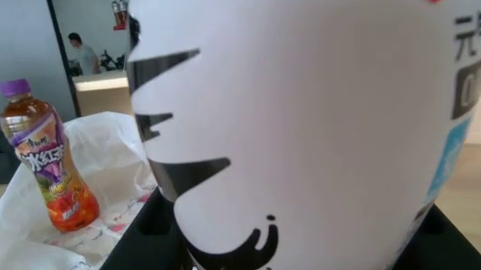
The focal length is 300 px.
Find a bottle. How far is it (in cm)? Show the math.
Position in the image: (30, 121)
Opposite edges: (8, 81), (85, 226)
Size in the image = sqrt((85 - 8)^2 + (226 - 81)^2) = 164 px
True size ≈ 22.8 cm
Depth = focal length * true size / size in the image = 300 * 22.8 / 164 = 41.7 cm
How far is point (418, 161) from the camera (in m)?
0.058
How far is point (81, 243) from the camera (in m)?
0.423
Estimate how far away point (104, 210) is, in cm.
49.3
